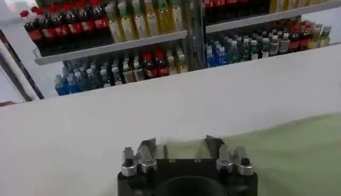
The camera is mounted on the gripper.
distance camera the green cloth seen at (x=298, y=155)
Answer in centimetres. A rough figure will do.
about 20 centimetres
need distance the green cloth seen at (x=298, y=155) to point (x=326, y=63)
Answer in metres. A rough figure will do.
about 0.28 metres
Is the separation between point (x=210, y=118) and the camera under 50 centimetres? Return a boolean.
true
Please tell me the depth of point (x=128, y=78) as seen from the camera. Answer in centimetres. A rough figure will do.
about 112 centimetres
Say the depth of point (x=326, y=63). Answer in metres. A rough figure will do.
about 0.37 metres
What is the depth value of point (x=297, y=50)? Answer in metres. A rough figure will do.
about 1.17 metres
